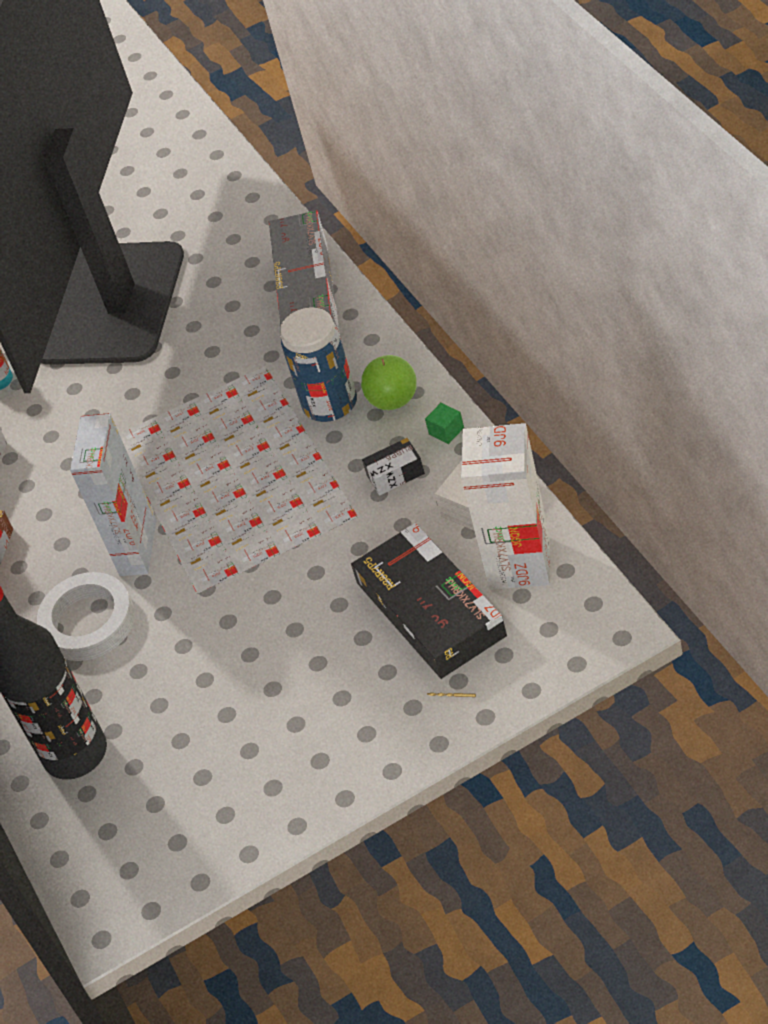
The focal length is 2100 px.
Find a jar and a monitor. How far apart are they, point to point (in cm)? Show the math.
Jar: at (318, 364), depth ~ 249.9 cm
Monitor: at (61, 200), depth ~ 262.2 cm
Offset across the image ~ 38.9 cm
Depth offset = 262.2 - 249.9 = 12.3 cm
Straight-line distance = sqrt(offset across the image**2 + depth offset**2) = sqrt(38.9**2 + 12.3**2) = 40.8 cm
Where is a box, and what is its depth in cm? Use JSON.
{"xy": [506, 506], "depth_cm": 225.2}
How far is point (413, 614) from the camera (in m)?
2.315
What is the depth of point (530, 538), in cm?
229.2
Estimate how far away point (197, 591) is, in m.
2.448
